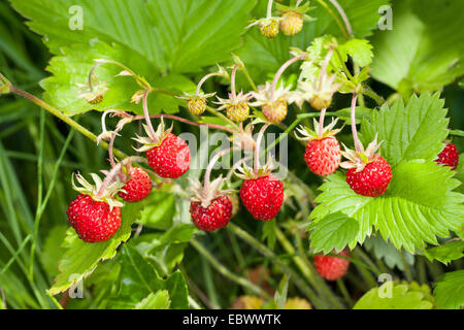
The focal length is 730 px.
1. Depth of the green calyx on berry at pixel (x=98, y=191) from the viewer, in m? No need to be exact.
Roughly 0.20 m.
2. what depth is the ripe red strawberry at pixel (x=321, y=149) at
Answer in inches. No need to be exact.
That's 8 in.
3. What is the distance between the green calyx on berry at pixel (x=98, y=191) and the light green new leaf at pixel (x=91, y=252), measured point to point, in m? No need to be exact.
My estimate is 0.03 m.
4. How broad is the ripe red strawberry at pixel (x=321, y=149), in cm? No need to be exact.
Around 1 cm across.
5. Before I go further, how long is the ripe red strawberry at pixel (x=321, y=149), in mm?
Best guess, 15 mm.
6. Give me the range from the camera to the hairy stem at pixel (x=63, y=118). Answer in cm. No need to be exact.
It's roughly 21 cm from the lens.
